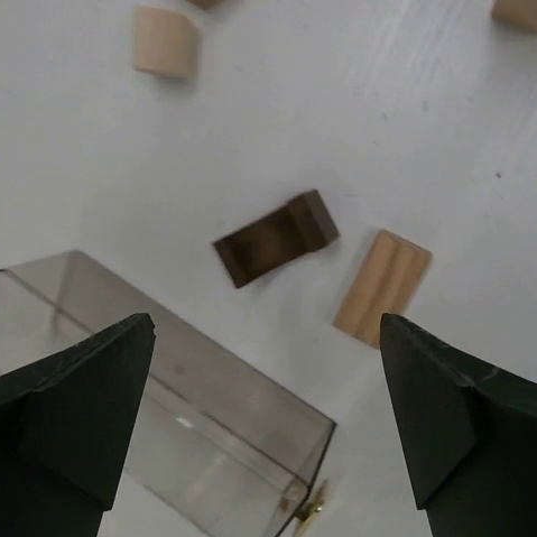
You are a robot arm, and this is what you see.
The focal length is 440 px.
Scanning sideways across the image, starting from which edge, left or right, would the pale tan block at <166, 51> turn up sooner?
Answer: left
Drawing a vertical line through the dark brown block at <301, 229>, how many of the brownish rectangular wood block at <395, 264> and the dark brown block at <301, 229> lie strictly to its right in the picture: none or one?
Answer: one
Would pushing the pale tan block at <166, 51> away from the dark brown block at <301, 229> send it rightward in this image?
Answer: no
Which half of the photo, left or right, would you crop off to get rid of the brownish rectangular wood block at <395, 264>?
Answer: right
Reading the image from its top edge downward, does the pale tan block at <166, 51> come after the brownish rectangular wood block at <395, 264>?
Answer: no
